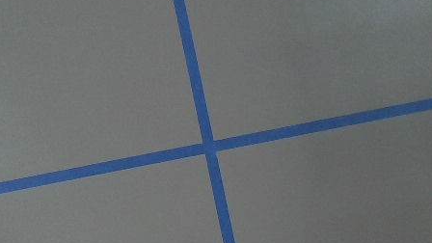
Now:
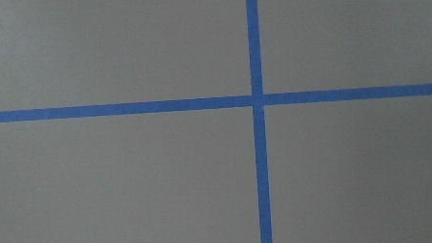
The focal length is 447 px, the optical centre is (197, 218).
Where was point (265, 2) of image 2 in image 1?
[203, 50]
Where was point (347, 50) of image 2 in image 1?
[289, 87]
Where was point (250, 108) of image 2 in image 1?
[202, 156]
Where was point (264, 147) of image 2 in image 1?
[222, 192]
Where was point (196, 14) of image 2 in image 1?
[136, 71]
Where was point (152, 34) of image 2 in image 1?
[95, 95]
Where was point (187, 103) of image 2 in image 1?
[139, 159]
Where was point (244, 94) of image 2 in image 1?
[195, 142]
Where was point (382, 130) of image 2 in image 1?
[335, 160]
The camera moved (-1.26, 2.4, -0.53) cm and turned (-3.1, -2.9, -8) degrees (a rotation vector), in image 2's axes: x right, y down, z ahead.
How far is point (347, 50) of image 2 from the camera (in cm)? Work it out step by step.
Match in image 1: (289, 87)
Lens distortion: small
With the camera's turn undone = (289, 87) rotated by (3.1, 2.9, 8) degrees = (334, 75)
Shift in y = 75 - 50 = 25 px
Pixels from centre = 75 - 218 = -143 px
Depth = (focal length × move down - pixels from centre × move ahead) / shift = (447 × 2.4 - (-143) × (-0.53)) / 25 = (1072.8 - 75.79) / 25 = 997.01 / 25 = 39.9 cm
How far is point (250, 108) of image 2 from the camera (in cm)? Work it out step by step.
Match in image 1: (202, 156)
Lens distortion: small
With the camera's turn undone = (202, 156) rotated by (3.1, 2.9, 8) degrees = (235, 134)
Shift in y = 134 - 108 = 26 px
Pixels from centre = 134 - 218 = -84 px
Depth = (focal length × move down - pixels from centre × move ahead) / shift = (447 × 2.4 - (-84) × (-0.53)) / 26 = (1072.8 - 44.52) / 26 = 1028.28 / 26 = 39.5 cm
